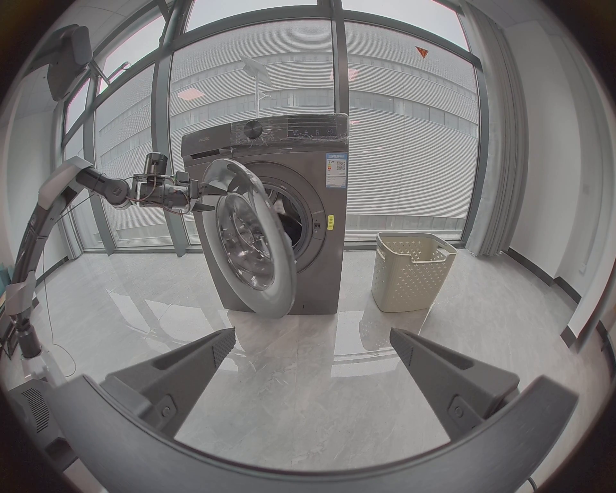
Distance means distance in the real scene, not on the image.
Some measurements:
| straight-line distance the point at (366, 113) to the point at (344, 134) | 848 millimetres |
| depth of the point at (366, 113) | 951 millimetres |
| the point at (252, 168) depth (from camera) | 504 millimetres |
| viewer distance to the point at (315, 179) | 512 millimetres |
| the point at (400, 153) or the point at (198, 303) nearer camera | the point at (198, 303) |
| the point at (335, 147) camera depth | 464 millimetres |
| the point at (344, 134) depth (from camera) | 439 millimetres |
